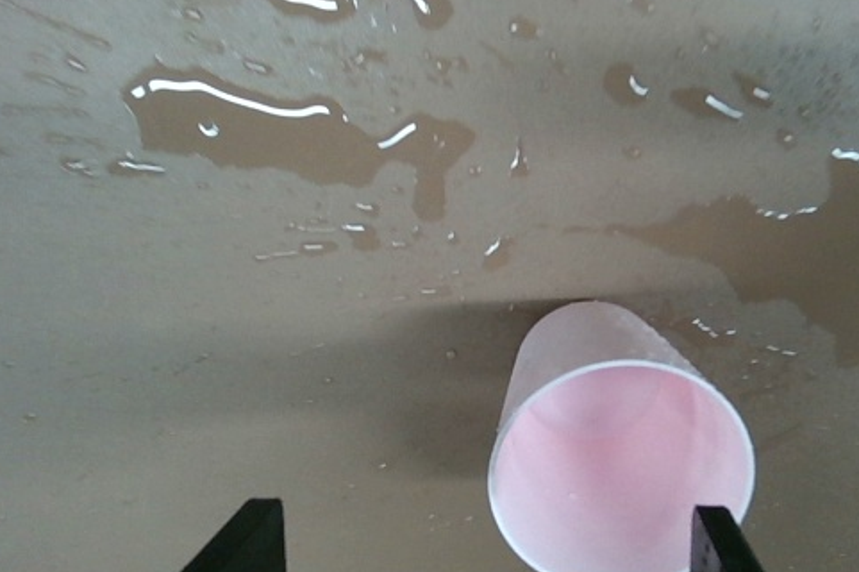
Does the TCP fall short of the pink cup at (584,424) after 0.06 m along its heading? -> yes
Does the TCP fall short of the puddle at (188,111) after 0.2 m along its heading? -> no
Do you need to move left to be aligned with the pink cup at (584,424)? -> no
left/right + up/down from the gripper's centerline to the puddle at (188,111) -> 0.111 m left, then 0.115 m up
